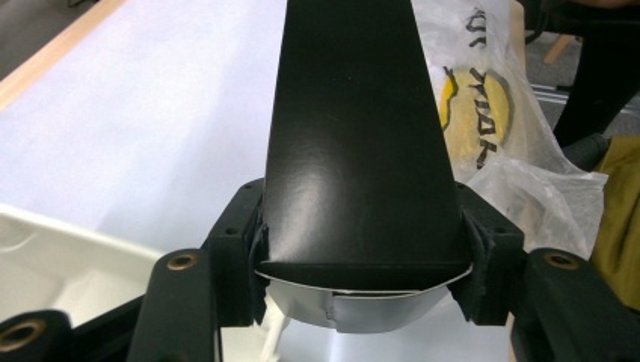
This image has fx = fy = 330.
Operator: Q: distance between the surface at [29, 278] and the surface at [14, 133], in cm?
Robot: 18.6
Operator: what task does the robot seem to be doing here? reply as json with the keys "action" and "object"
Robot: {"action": "grasping", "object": "black box"}
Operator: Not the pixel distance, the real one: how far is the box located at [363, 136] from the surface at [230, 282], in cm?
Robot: 5.4
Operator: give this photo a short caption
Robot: gripper holding a black box
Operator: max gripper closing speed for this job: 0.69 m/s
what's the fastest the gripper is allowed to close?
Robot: the gripper can close at up to 0.69 m/s.
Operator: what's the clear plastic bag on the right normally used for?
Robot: carrying or packing things
